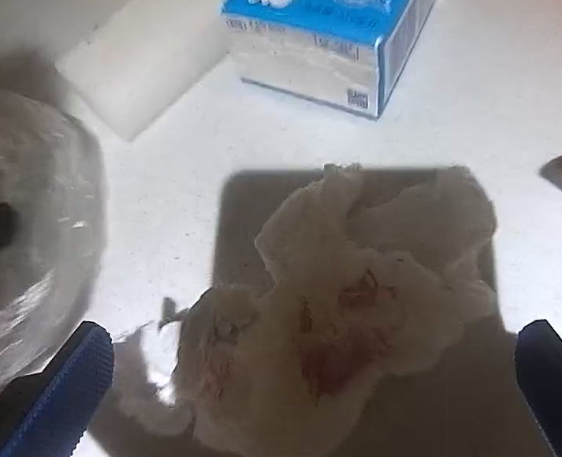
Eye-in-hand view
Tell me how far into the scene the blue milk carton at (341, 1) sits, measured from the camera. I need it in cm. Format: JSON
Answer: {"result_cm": 15.4}
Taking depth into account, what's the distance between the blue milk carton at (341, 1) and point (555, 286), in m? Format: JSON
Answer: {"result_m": 0.122}
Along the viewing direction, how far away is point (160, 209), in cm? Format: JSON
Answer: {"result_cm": 18.3}
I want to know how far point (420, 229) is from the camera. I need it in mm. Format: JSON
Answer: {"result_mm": 161}
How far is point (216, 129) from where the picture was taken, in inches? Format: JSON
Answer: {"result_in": 7.6}
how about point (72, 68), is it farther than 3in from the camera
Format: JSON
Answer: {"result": true}
